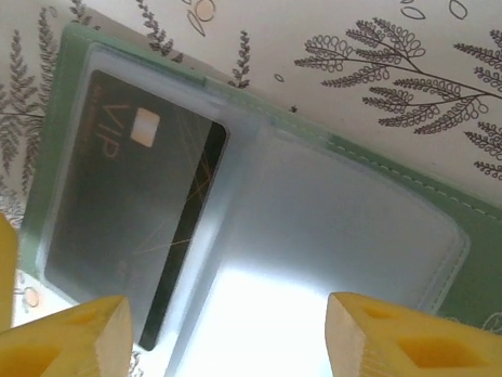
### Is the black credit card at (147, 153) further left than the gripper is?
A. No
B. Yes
B

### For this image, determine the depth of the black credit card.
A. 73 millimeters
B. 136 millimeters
B

